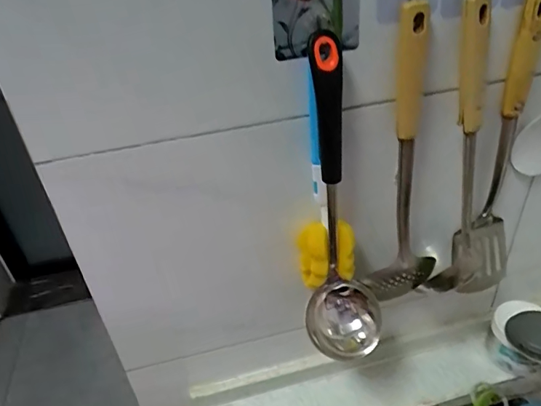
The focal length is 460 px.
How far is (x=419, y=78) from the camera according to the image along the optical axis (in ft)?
1.379

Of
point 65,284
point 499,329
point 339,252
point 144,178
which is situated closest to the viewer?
point 144,178

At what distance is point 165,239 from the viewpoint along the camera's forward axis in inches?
19.02

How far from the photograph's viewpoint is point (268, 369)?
63.1cm

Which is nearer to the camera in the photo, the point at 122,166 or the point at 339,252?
the point at 122,166

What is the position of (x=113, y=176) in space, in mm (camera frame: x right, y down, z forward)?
(-142, -24, 416)

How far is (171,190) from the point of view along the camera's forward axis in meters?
0.440

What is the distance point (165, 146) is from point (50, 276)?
1.718 meters

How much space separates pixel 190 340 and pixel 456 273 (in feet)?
1.075

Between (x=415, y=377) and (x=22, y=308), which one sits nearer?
(x=415, y=377)

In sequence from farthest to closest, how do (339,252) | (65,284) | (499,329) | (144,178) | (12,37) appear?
(65,284) → (499,329) → (339,252) → (144,178) → (12,37)

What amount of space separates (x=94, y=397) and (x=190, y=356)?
1196 millimetres

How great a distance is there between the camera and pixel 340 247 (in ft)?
1.577

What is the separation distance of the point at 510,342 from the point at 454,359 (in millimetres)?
103

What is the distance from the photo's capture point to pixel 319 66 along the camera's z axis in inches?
14.90

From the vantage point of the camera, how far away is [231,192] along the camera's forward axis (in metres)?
0.458

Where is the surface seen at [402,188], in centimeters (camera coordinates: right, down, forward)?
(13.6, -1.5, 47.1)

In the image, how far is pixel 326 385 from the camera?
65.2cm

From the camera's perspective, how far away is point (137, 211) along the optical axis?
45.2 centimetres

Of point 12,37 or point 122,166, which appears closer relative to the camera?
point 12,37

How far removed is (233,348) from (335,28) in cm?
40.8

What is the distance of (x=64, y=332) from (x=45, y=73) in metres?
1.708

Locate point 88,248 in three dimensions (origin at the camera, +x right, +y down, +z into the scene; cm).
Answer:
(-19.0, 4.7, 47.7)
